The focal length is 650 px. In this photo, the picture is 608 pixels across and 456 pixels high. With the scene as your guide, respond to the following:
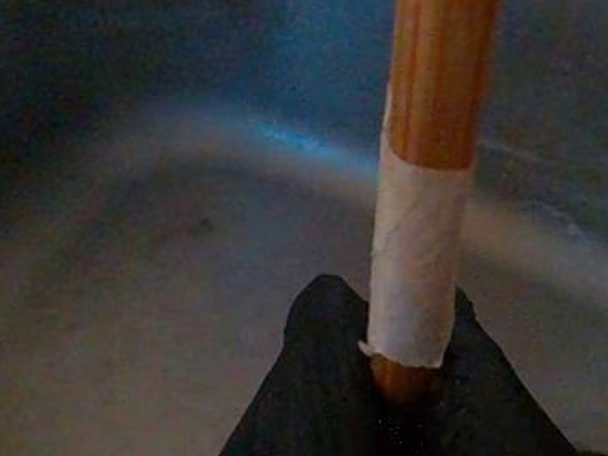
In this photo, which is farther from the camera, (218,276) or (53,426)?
(218,276)

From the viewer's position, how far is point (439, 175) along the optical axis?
6.3cm

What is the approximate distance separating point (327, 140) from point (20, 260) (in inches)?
6.92

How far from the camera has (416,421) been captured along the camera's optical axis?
71 millimetres

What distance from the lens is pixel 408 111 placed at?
62mm

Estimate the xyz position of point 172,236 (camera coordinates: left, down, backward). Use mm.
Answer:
(71, 5, -352)

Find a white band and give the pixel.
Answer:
(415,263)

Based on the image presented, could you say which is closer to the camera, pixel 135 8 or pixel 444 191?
pixel 444 191

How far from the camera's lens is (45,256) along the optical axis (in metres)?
0.327

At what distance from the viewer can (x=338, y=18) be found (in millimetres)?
333

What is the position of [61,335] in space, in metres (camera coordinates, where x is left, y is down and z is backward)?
(0.114, 0.051, -0.306)

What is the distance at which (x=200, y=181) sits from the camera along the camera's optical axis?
37.5 centimetres

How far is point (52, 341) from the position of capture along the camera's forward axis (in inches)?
11.93

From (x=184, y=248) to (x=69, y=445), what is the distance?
4.57 inches

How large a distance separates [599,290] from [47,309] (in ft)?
0.989

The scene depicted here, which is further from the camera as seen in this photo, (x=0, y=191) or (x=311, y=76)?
(x=311, y=76)

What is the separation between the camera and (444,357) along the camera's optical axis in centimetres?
7.3
